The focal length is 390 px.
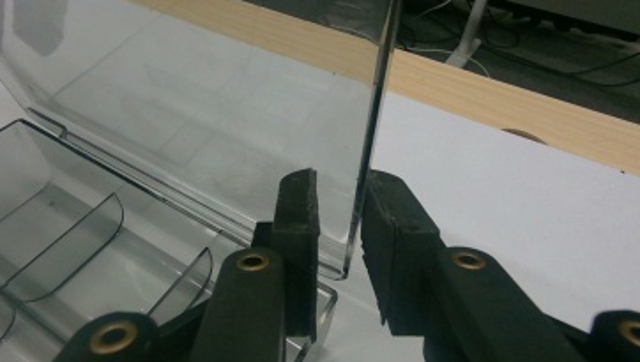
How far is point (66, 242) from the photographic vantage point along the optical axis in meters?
0.17

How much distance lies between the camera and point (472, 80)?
34.1 cm

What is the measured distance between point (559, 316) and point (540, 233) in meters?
0.05

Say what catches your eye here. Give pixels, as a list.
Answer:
- lid (197, 101)

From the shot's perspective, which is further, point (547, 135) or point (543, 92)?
point (543, 92)

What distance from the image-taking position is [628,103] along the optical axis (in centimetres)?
136.2

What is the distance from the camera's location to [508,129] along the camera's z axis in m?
0.30

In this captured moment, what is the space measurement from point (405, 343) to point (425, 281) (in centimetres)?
10.7

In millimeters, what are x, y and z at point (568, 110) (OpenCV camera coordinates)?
(202, -58, 320)

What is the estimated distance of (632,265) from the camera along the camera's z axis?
20.0cm

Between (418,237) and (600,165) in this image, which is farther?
(600,165)

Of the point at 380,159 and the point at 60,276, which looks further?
the point at 380,159

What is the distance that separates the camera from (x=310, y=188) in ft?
0.30

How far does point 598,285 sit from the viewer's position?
19.3 centimetres

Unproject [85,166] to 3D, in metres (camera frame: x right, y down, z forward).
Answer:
(-0.141, -0.009, 0.225)

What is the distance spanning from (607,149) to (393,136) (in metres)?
0.17

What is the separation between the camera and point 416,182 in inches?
9.09

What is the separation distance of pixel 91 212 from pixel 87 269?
30 millimetres
